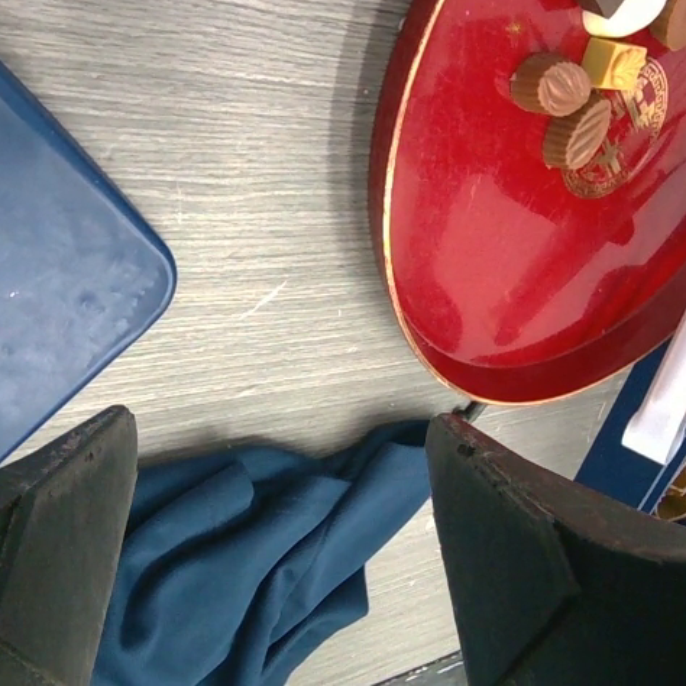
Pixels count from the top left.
Fill the blank with left or right so the sentence is correct for the camera view: 'The gripper is not to the ___ of the gold emblem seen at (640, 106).'
Format: JSON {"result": "right"}
If the red tray seen at (534, 255) had to be moved to sit on the centre marker, should it go right or left? Format: JSON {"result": "left"}
If this photo were rotated 180 degrees, would the gold emblem end up left of centre? Format: JSON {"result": "yes"}
Which side of the red tray seen at (534, 255) would you tap to send it away from the middle of the picture, right or left? Format: JSON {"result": "left"}
